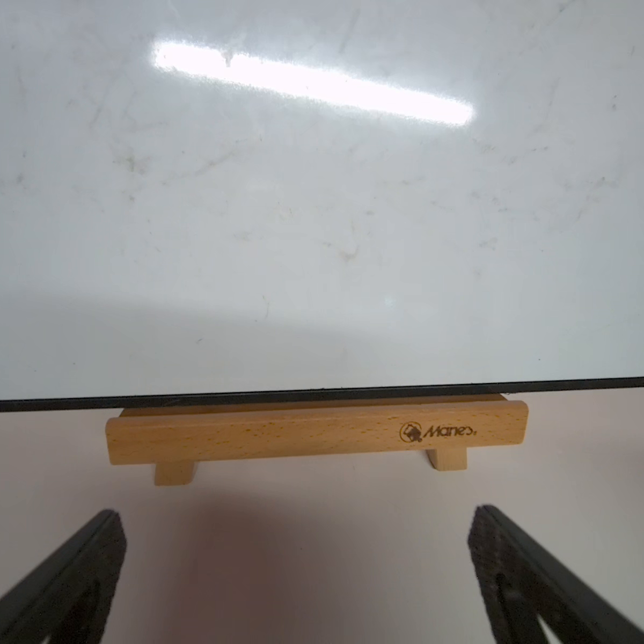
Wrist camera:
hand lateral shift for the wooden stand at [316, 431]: Right by 0.3 in
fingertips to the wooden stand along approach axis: 2.4 in
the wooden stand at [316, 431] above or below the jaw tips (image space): Above
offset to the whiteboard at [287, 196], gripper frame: Left by 0.2 in, up by 2.5 in and forward by 3.8 in
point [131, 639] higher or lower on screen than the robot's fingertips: Lower
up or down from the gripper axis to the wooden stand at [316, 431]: Down
